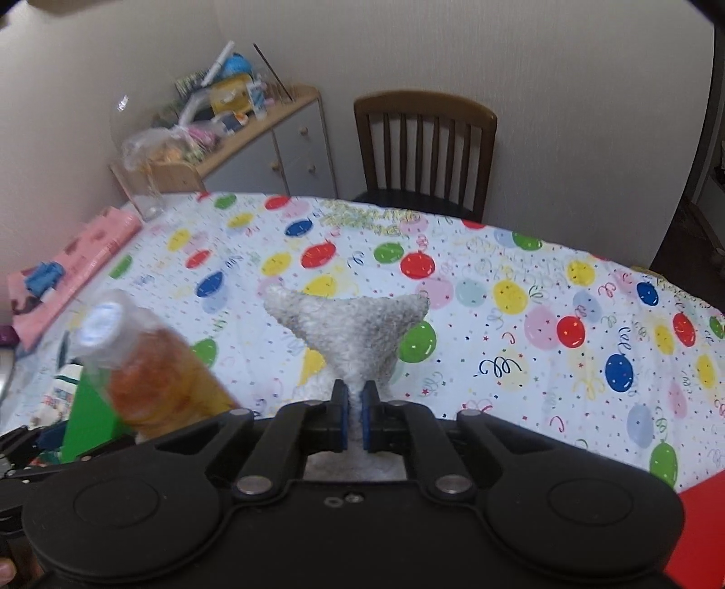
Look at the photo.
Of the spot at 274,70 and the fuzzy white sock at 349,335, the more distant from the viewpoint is the spot at 274,70.
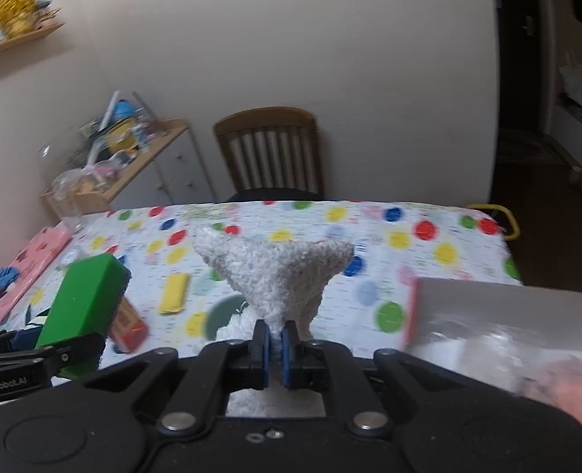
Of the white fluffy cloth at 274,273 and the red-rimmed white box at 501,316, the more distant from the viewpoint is the red-rimmed white box.
